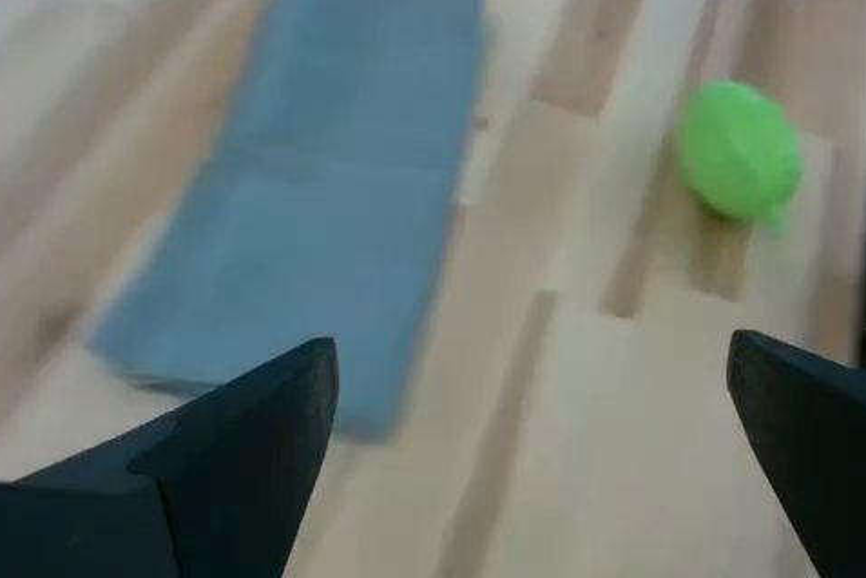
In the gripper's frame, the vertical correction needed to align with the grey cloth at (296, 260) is 1.2 inches down.
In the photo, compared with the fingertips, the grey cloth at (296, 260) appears higher.
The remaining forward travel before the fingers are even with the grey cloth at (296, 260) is 5.3 inches.
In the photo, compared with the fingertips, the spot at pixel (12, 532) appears lower.
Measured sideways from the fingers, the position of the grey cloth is 3.4 inches to the left.
